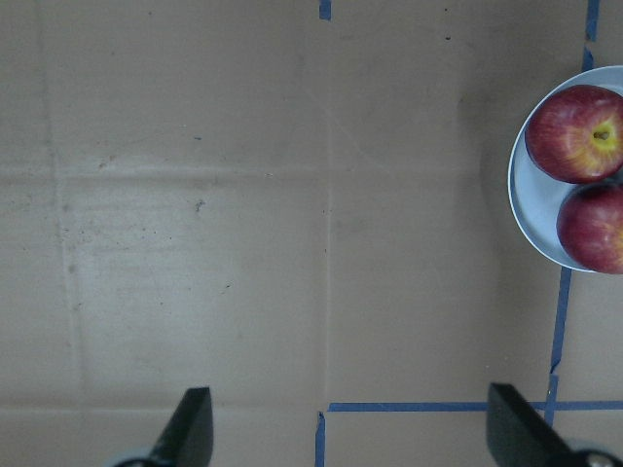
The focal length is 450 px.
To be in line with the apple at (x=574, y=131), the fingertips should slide 0.185 metres to the right.
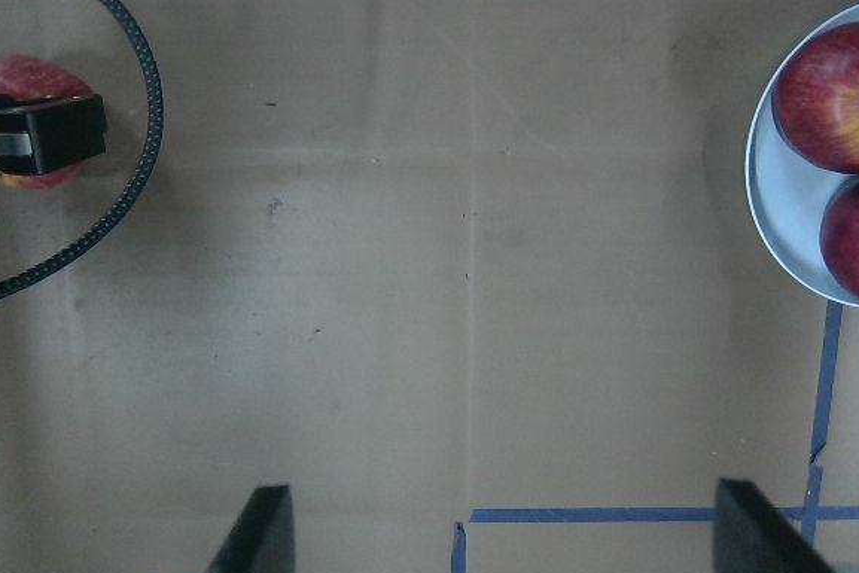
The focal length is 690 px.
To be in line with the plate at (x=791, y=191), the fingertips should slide 0.191 metres to the right.
